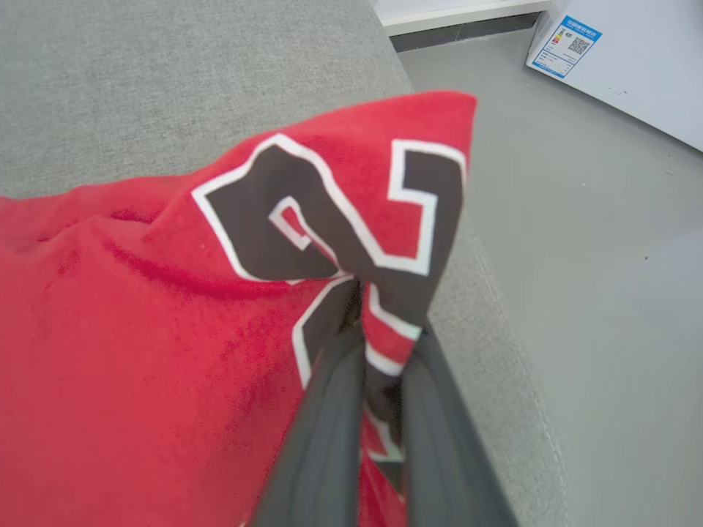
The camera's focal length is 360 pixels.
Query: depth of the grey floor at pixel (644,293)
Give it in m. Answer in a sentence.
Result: The camera depth at the grey floor at pixel (644,293) is 0.563 meters.
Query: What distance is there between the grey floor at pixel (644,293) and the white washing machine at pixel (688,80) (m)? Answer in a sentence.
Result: The distance separating the grey floor at pixel (644,293) and the white washing machine at pixel (688,80) is roughly 0.358 meters.
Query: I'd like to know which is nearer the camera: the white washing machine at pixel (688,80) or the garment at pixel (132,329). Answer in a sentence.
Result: Between the white washing machine at pixel (688,80) and the garment at pixel (132,329), the one that comes first in depth is the garment.
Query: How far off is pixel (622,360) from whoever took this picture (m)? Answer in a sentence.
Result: From the look of it, pixel (622,360) is 0.531 meters from the camera.
